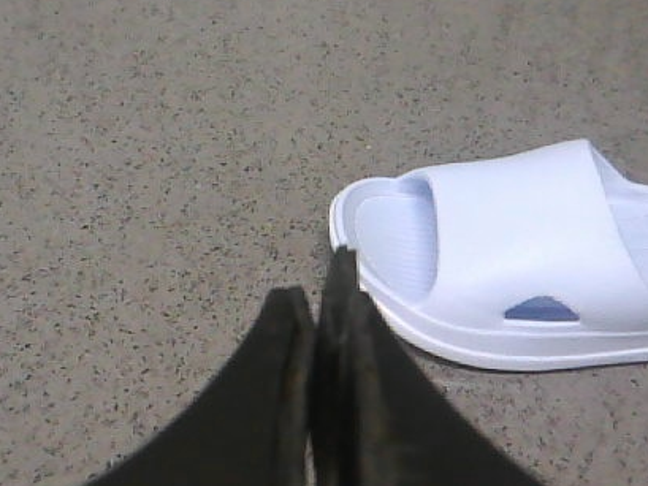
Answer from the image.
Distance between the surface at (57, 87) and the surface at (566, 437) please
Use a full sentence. Measured in 3D, the distance from the surface at (57, 87) to the surface at (566, 437) is 34.5 centimetres.
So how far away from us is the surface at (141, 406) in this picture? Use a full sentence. The range from the camera to the surface at (141, 406) is 33.0 centimetres.
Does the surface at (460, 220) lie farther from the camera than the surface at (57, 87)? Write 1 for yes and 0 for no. 0
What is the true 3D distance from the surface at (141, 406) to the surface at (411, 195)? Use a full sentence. The real-world distance between the surface at (141, 406) and the surface at (411, 195) is approximately 15.9 centimetres.
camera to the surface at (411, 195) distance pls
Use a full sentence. Looking through the camera, the surface at (411, 195) is about 38.6 centimetres away.
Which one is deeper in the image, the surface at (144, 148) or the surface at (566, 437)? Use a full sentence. Depth comparison of the surface at (566, 437) and the surface at (144, 148): the farther is the surface at (144, 148).
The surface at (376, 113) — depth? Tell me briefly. The surface at (376, 113) is at a depth of 46.2 centimetres.
